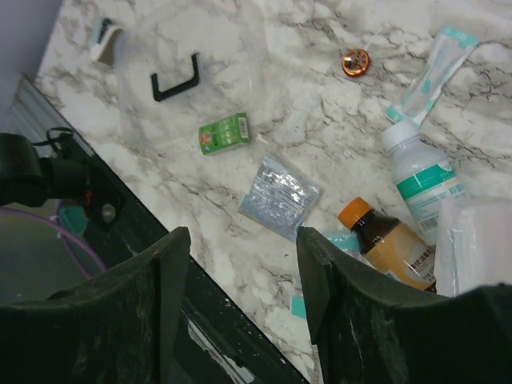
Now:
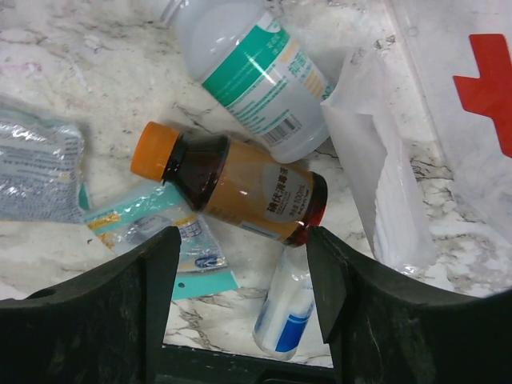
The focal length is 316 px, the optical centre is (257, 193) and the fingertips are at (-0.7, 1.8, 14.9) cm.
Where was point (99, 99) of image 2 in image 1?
[336, 180]
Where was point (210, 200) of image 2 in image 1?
[373, 248]
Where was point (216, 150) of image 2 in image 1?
[388, 223]
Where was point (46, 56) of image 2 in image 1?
[322, 154]
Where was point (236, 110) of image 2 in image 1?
[410, 203]
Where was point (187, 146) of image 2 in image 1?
[373, 216]
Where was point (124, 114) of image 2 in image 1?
[344, 192]
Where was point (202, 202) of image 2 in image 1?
[368, 248]
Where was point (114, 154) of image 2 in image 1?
[328, 210]
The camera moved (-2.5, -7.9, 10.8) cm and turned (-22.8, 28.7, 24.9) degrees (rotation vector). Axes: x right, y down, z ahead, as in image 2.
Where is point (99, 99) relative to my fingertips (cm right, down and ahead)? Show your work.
In image 1: (336, 180)
Lens distortion: small
With the camera's turn undone = (336, 180) rotated by (22.8, -28.7, -24.9) degrees = (131, 45)
Parallax in y = 45 - 99 = -54 px
Pixels from centre = 45 - 193 = -148 px
Depth = (focal length * move down - pixels from centre * move ahead) / parallax = (316 * (-7.9) - (-148) * 10.8) / (-54) = (-2496.4 - (-1598.4)) / (-54) = -898 / (-54) = 16.6 cm
Right of the camera ~ -8.4 cm
Down from the camera ~ -5.0 cm
Offset = (right, down, depth) - fingertips = (-8.4, -5.0, 16.6) - (-0.7, 1.8, 14.9) = (-7.7, -6.8, 1.7) cm
If I closed now, would that point be between the fingertips? no
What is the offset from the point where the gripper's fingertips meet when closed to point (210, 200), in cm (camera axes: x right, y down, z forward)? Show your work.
In image 1: (373, 248)
Lens distortion: small
With the camera's turn undone = (373, 248) rotated by (22.8, -28.7, -24.9) degrees = (197, 103)
Parallax in y = 103 - 200 = -97 px
Pixels from centre = 103 - 193 = -90 px
Depth = (focal length * move down - pixels from centre * move ahead) / parallax = (316 * (-7.9) - (-90) * 10.8) / (-97) = (-2496.4 - (-972)) / (-97) = -1524.4 / (-97) = 15.7 cm
Right of the camera = (x - centre x) * depth / focal length = (210 - 257) * 15.7 / 316 = -2.3 cm
Down from the camera = (y - centre y) * depth / focal length = (200 - 193) * 15.7 / 316 = 0.3 cm
Offset = (right, down, depth) - fingertips = (-2.3, 0.3, 15.7) - (-0.7, 1.8, 14.9) = (-1.6, -1.5, 0.8) cm
If I closed now, would that point be between the fingertips? no
